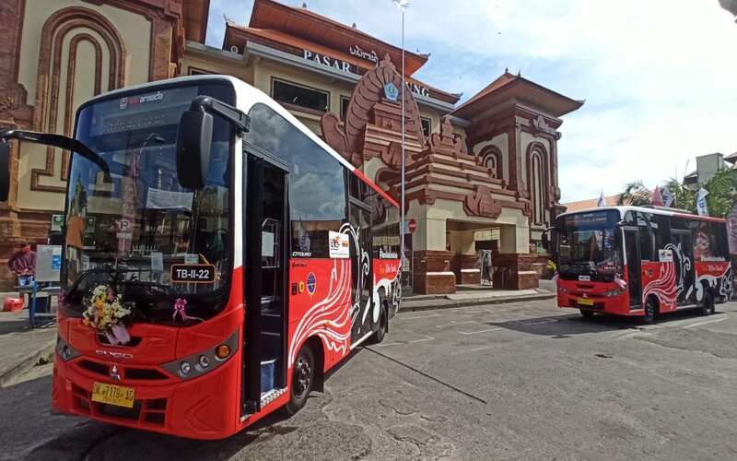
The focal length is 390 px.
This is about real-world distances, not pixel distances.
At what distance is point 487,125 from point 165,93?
27.8m

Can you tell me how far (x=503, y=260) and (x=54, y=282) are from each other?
1637 cm

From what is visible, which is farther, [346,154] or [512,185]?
[512,185]

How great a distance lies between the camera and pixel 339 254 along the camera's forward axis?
211 inches

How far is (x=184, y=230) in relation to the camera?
10.3 ft

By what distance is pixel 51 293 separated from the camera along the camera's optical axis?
825cm

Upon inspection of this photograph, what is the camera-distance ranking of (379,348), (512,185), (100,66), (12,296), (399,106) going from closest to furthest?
(379,348) → (12,296) → (100,66) → (399,106) → (512,185)

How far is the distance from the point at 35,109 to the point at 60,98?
3.03ft

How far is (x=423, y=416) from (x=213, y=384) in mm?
2314

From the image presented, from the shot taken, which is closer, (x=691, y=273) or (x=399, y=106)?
(x=691, y=273)

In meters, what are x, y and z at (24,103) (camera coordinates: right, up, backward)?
(-12.56, 4.62, -14.33)

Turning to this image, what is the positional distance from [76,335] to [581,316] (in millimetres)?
12466

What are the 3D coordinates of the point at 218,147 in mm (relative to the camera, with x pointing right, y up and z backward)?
(-1222, 673, -3203)

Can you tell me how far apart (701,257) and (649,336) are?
5530 mm

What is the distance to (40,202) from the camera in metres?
14.1

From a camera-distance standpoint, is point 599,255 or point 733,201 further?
point 733,201

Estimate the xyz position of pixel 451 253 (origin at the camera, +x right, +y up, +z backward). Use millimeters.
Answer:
(3303, -894, -15547)

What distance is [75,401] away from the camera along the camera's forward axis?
3.29 meters

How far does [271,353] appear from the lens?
3.98 m

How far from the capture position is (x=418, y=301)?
45.4ft

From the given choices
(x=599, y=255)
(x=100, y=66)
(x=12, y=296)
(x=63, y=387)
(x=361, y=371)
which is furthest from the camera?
(x=100, y=66)

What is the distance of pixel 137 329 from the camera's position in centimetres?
305

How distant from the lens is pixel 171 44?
17.6m
